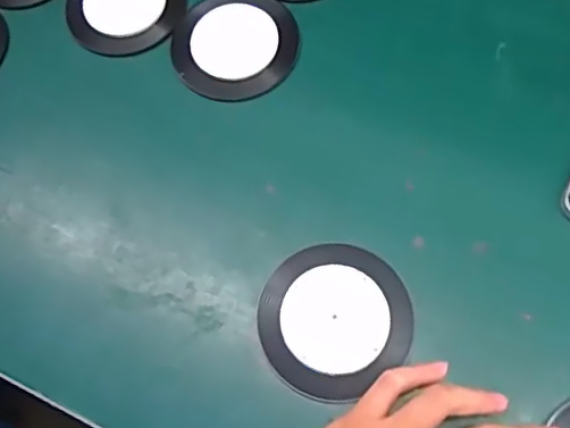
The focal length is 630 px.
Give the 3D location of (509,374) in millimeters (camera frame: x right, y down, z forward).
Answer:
(140, 99, 409)

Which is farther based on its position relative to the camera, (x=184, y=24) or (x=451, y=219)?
(x=184, y=24)

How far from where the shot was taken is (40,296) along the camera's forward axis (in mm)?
447

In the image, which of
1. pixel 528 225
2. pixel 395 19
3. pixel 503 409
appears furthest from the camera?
pixel 395 19

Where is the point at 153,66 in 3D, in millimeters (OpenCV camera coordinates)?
(-105, -119, 497)

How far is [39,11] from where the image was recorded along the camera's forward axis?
52.3 centimetres

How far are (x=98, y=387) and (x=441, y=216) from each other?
0.26 meters

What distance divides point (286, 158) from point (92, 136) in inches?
5.92

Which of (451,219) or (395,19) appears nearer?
(451,219)

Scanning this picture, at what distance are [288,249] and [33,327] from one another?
18.8 centimetres

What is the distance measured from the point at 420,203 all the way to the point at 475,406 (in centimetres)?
13.7

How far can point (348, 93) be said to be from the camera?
0.48 meters

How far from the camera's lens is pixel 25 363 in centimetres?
43.7

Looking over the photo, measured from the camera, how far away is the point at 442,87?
1.557 ft

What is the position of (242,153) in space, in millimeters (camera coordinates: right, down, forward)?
(-32, -46, 470)

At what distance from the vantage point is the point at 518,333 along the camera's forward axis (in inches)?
16.41

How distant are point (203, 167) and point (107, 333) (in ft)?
0.44

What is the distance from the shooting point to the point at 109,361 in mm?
429

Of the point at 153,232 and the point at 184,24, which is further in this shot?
the point at 184,24

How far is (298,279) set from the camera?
0.43 meters

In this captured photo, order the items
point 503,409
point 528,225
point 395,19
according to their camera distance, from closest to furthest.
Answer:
1. point 503,409
2. point 528,225
3. point 395,19

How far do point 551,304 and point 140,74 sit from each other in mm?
343

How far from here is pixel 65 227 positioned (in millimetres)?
459
